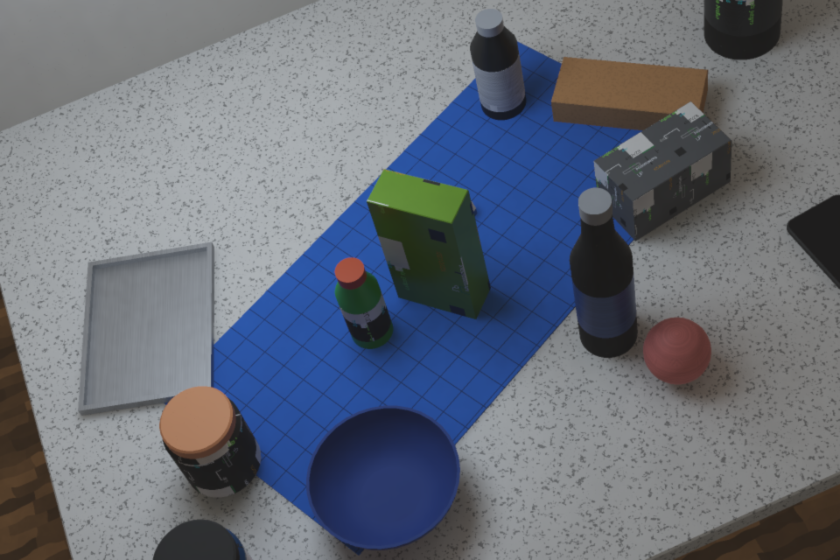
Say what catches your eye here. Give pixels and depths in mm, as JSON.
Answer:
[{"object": "jar", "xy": [210, 441], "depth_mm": 1324}, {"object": "bowl", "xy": [383, 478], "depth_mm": 1381}]

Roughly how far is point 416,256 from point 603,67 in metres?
0.353

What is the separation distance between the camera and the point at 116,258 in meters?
1.582

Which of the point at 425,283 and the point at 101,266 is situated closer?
the point at 425,283

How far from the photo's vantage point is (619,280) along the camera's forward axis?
4.291ft

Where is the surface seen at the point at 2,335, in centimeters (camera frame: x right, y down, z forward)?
(-82.2, 10.9, 272.7)

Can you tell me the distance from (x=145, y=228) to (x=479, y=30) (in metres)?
0.452

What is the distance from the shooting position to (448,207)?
1334 millimetres

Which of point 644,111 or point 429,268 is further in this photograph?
point 644,111

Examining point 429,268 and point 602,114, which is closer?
point 429,268

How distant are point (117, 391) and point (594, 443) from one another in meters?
0.514

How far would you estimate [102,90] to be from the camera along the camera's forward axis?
175.1 centimetres

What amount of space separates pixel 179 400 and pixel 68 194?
0.423 m

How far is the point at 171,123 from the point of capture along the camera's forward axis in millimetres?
1700

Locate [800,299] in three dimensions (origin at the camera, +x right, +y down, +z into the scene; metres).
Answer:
(0.390, 0.020, 1.421)

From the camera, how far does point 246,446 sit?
136.9cm

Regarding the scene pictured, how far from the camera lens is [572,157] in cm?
156.7

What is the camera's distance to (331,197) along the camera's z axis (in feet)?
5.235
